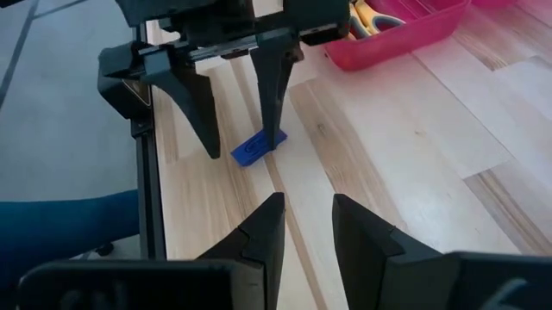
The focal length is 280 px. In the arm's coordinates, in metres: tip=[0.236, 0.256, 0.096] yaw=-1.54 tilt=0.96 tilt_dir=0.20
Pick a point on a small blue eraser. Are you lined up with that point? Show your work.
Small blue eraser: pixel (252, 150)
Spot straight below the gripper: (330, 262)
Offset right in the image: about -0.060 m
Offset up in the image: about 0.098 m
Image right, in the arm's axes = (cos(yaw), sin(yaw)) = (cos(-1.54), sin(-1.54)) = (0.031, -1.000)
Image up, in the arm's axes = (-sin(yaw), cos(yaw)) = (1.000, 0.031)
Move = offset right * image right + offset up * image up = -0.060 * (0.031, -1.000) + 0.098 * (1.000, 0.031) = (0.096, 0.063) m
New position = tip + move = (0.236, 0.256) + (0.096, 0.063) = (0.332, 0.319) m
Length of the move = sqrt(0.096^2 + 0.063^2) = 0.115 m
Lined up (within 0.02 m)? 0.115 >= 0.02, so no
